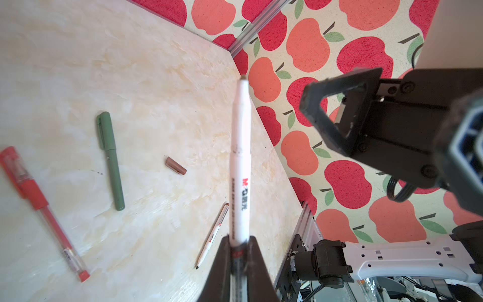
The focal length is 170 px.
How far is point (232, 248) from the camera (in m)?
0.082
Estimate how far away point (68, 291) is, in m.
0.171
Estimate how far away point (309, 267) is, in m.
0.435
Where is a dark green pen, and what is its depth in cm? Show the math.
Pixel: (104, 124)
Edges: (102, 112), (118, 210)
Size in pixels = sqrt((118 - 102)**2 + (210 - 112)**2) = 99 px
Actual size ~ 13.5 cm
Distance from the camera = focal length * actual size / size in pixels = 170 * 13.5 / 99 = 23.2 cm
